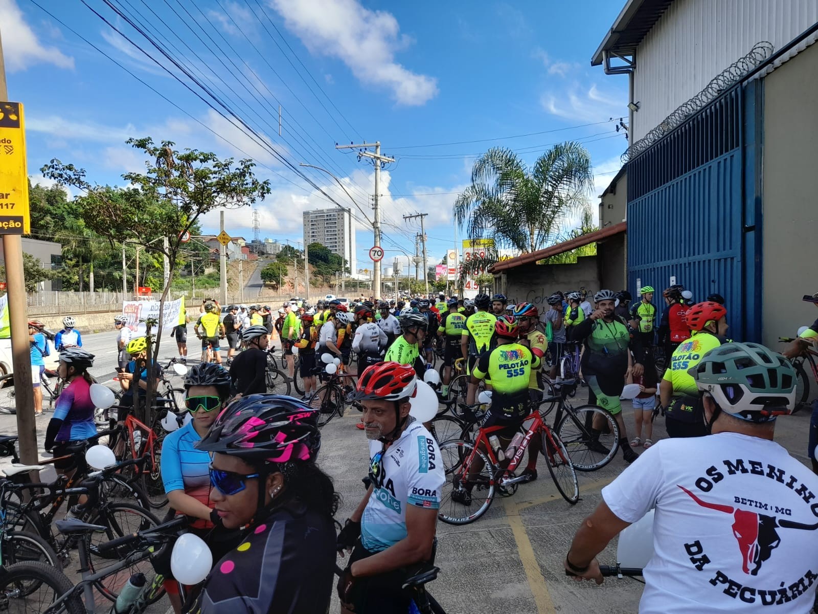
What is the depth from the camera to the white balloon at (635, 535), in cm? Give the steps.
Opposite edges: (646, 513), (644, 567)
True size across the view ≈ 20.8 cm
Size in the image = √((646 - 644)² + (567 - 513)²) = 54 px
Focal length ≈ 510 px
Distance from the camera = focal length × true size / size in the image = 510 × 20.8 / 54 = 196.4 cm
